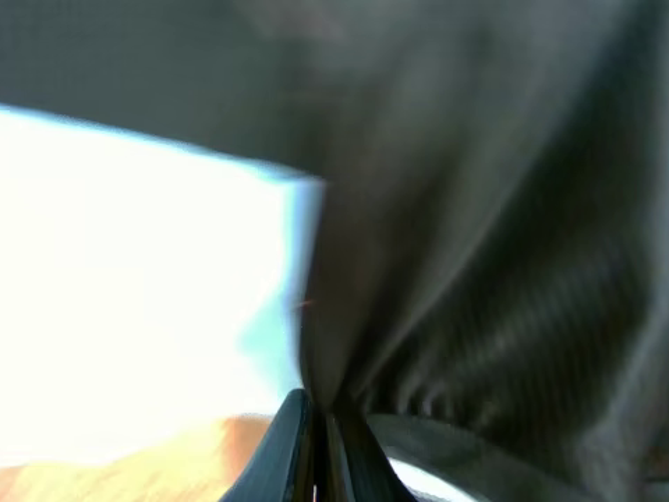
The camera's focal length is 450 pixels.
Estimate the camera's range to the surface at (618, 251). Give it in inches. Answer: It's about 5.9 in away.
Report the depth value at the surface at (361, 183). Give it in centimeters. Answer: Estimated at 13.6 cm.
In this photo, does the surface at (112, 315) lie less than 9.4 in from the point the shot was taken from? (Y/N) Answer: Y.
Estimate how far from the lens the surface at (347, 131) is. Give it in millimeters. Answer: Estimated at 134 mm.
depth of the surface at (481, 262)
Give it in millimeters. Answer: Its depth is about 146 mm.
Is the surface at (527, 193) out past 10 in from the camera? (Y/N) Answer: N.
